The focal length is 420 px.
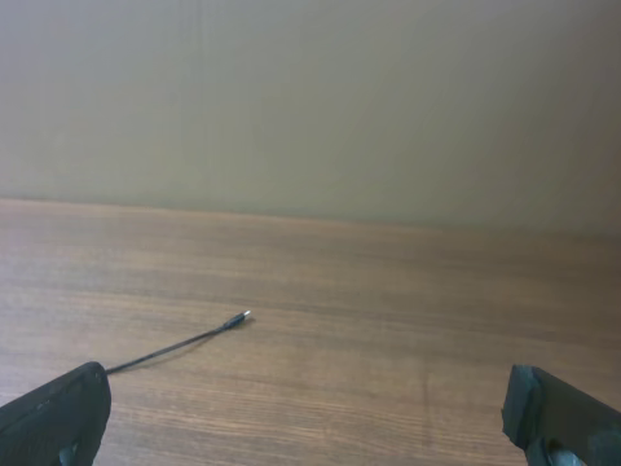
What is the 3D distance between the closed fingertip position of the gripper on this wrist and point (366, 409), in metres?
0.25

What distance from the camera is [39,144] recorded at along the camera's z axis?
643 mm

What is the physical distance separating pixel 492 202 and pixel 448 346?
300mm

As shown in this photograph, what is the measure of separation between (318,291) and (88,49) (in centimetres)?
46.2

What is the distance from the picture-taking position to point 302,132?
0.59 metres

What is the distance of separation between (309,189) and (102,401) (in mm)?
546

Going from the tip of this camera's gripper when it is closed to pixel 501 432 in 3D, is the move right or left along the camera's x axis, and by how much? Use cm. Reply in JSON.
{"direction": "right", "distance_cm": 13.8}

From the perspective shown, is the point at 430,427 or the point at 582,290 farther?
the point at 582,290

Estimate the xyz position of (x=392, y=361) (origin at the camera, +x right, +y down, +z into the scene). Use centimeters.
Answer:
(7.1, 11.2, 36.3)

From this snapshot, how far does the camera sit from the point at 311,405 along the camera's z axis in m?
0.32

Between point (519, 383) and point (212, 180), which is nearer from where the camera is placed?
point (519, 383)

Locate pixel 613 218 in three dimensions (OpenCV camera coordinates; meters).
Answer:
(0.434, -0.021, 0.591)

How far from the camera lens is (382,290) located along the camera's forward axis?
0.46 metres

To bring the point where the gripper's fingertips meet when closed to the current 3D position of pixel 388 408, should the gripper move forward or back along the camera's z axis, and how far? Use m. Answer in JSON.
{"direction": "forward", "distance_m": 0.224}

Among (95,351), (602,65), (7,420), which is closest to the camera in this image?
(7,420)

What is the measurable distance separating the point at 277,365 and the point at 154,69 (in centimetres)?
44.6

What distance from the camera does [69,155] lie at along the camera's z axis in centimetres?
64.6

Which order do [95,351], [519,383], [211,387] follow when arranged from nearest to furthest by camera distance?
[519,383], [211,387], [95,351]

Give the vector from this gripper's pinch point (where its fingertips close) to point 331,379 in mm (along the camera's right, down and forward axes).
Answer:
(17, 85, 248)

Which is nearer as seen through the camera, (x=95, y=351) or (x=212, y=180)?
(x=95, y=351)

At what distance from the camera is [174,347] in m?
0.37

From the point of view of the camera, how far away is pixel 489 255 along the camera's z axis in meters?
0.54

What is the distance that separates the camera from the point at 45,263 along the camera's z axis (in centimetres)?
49.3

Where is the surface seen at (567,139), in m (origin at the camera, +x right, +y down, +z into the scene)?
(0.345, -0.126, 0.555)

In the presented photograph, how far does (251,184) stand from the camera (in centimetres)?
63.4

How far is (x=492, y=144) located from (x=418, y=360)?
0.35 meters

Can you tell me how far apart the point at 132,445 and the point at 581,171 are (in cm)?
61.6
